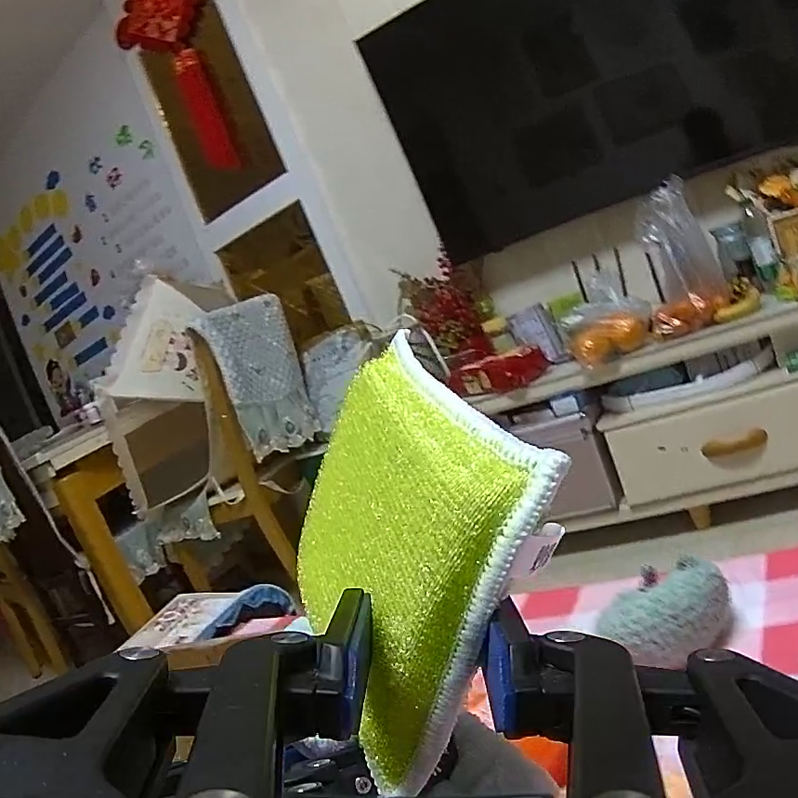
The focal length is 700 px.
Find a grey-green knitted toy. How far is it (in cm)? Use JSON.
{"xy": [676, 613], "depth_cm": 39.3}
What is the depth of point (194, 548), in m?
1.96
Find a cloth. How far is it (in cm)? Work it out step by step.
Pixel: (248, 336)
Endpoints: (233, 303), (287, 451)
Span in the image = sqrt((287 - 233)**2 + (451 - 303)**2) = 158 px
Physical span ~ 41.2 cm
Depth = focal length * physical span / span in the image = 700 * 41.2 / 158 = 182.5 cm
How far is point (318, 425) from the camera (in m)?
1.92
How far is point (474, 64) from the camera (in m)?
1.46
